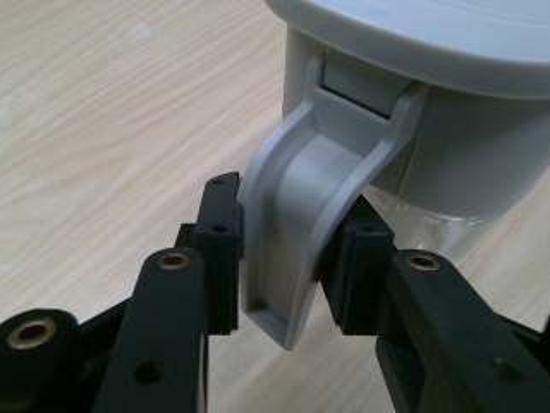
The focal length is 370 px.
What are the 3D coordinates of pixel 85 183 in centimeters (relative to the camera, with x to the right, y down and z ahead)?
(-10.3, -1.3, 19.5)

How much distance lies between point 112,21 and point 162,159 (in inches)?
6.03

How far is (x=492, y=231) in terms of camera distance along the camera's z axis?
175mm

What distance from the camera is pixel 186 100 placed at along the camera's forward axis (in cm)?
22.8

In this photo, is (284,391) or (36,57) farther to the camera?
(36,57)

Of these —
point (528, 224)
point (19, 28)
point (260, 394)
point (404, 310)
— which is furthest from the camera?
point (19, 28)

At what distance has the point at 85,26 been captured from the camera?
0.909ft

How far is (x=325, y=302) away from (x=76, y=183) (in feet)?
0.47

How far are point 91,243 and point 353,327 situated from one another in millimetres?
139

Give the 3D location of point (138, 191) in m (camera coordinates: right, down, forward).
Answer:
(-0.072, -0.008, 0.191)

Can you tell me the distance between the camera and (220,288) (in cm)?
8.2

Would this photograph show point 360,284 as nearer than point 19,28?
Yes

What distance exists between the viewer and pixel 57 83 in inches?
9.48

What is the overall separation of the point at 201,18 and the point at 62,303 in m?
0.22

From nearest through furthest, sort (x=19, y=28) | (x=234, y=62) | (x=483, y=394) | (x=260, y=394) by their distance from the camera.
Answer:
(x=483, y=394) < (x=260, y=394) < (x=234, y=62) < (x=19, y=28)

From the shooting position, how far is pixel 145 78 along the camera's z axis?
0.790 feet

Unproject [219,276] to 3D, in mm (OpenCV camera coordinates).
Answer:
(-12, 15, 81)

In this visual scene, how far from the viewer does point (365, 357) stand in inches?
5.75

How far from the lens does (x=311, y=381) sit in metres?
0.14

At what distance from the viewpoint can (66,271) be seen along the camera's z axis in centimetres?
16.7

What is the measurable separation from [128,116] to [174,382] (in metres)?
0.21

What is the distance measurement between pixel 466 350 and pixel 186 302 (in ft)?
0.14

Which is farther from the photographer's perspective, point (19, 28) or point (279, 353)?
point (19, 28)
